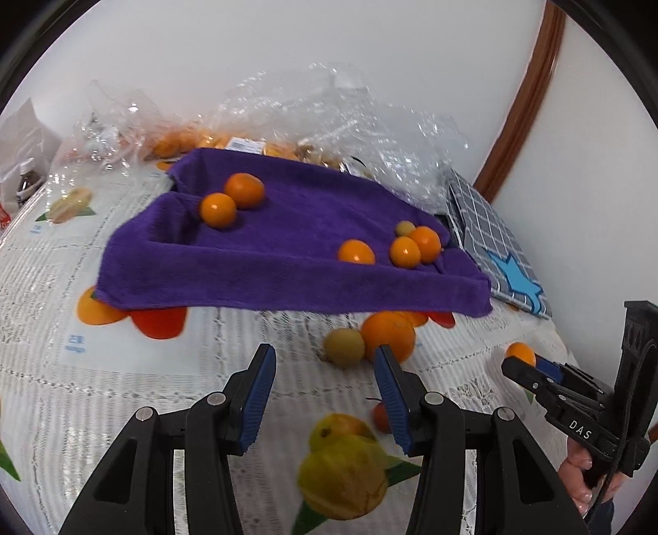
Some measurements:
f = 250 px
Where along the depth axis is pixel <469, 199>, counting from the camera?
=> about 0.44 m
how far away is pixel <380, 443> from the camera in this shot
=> about 0.13 m
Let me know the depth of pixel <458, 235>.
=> about 0.37 m
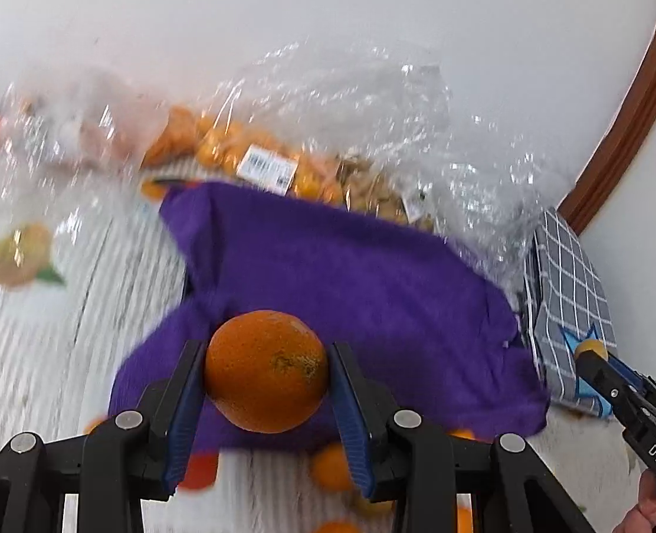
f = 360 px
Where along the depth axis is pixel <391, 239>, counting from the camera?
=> about 0.38 m
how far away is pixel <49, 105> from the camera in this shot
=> about 0.23 m
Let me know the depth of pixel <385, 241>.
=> about 0.38 m
